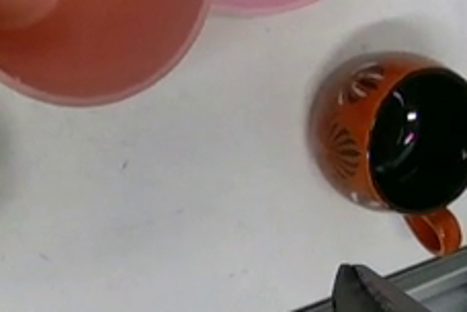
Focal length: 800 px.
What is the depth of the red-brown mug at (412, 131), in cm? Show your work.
True size ≈ 7.9 cm
Opposite edges: (364, 205), (452, 72)
Size in the image = √((452 − 364)² + (205 − 72)²) = 159 px
Distance from the camera = focal length × true size ÷ size in the image = 800 × 7.9 ÷ 159 = 39.7 cm
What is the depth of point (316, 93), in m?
0.430
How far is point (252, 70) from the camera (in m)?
0.412
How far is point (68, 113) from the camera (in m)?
0.380
